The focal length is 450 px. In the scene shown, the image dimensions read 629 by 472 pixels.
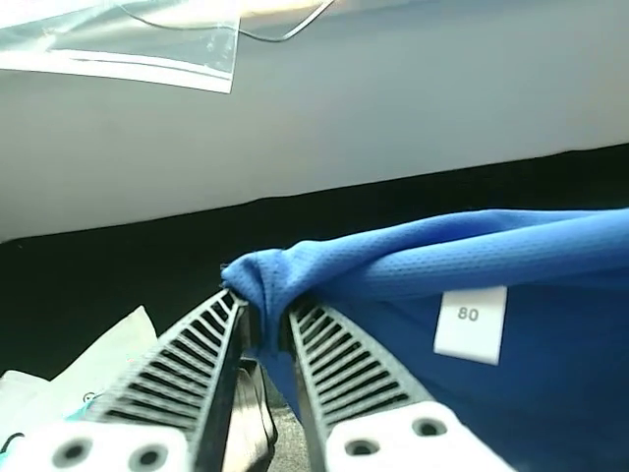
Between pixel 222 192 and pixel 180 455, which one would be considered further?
pixel 222 192

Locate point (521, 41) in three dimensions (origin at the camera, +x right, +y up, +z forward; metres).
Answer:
(0.245, 0.211, 0.504)

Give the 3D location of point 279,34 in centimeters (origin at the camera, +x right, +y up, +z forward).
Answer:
(-2.7, 22.0, 50.8)

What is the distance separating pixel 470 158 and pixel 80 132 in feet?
1.74

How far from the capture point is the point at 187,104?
0.57m

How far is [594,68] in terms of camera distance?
522 mm

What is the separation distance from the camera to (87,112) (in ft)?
1.94

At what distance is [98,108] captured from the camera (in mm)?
586

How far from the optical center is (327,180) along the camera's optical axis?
64.0 cm

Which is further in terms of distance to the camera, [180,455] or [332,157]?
[332,157]

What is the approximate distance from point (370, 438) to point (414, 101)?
0.53m

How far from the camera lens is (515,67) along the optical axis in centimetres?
52.4

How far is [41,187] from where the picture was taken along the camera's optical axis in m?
0.68

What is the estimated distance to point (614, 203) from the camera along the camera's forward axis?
1.902ft

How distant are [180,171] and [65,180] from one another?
17.8 centimetres

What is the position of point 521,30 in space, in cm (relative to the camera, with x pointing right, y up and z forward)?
(24.1, 21.9, 49.6)

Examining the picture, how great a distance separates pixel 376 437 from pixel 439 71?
0.53 meters

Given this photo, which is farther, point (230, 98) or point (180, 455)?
point (230, 98)

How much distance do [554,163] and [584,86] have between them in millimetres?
127

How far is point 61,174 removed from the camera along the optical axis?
66.1cm

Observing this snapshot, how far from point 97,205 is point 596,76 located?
2.297ft
